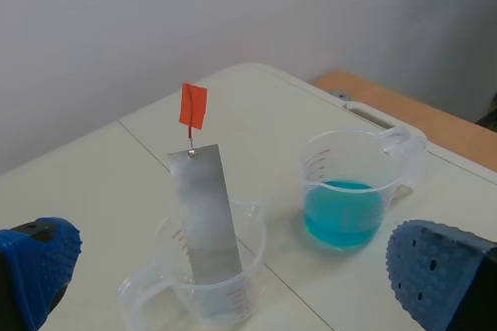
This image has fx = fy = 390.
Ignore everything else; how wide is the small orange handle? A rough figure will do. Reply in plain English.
20 millimeters
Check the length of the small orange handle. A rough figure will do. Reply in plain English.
It comes to about 35 millimeters.
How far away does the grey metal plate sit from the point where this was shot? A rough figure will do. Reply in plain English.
347 millimeters, roughly.
